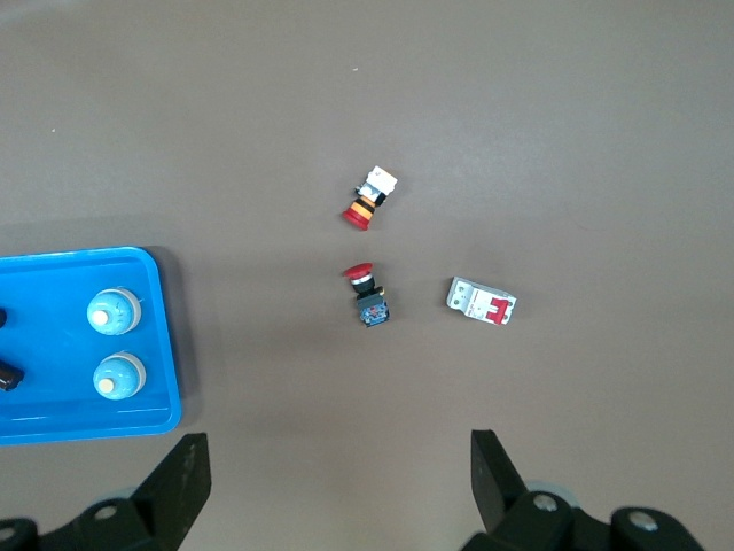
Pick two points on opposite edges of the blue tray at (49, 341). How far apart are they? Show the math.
Actual span ≈ 26.3 cm
Opposite edges: (78, 251), (91, 438)
Apparent span = √((91 - 78)² + (438 - 251)²) = 187 px
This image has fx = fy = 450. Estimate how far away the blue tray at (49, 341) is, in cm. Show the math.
Depth = focal length · actual span / apparent span = 450 · 26.3 / 187 = 63.3 cm
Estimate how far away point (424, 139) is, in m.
0.57
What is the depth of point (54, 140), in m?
0.58
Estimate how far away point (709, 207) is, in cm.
56.3
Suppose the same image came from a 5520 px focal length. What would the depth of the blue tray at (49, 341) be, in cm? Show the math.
Depth = focal length · actual span / apparent span = 5520 · 26.3 / 187 = 776.3 cm
